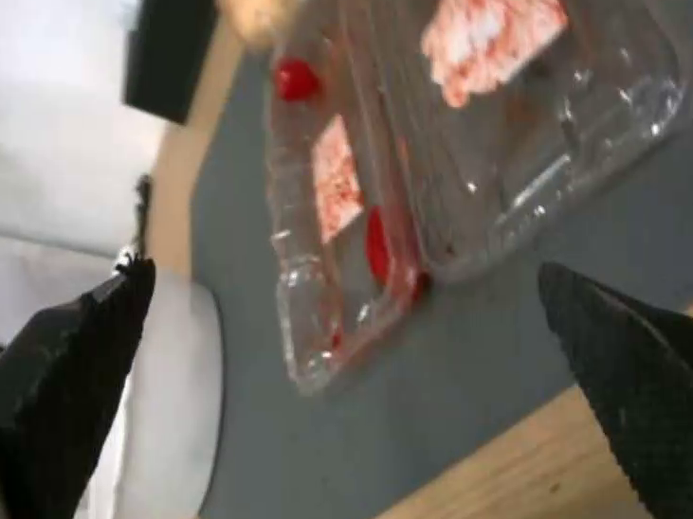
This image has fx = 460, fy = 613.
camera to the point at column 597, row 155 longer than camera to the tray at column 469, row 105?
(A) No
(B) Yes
A
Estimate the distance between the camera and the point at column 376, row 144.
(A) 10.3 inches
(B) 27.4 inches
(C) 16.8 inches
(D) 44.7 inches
A
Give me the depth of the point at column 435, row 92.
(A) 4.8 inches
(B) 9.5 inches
B
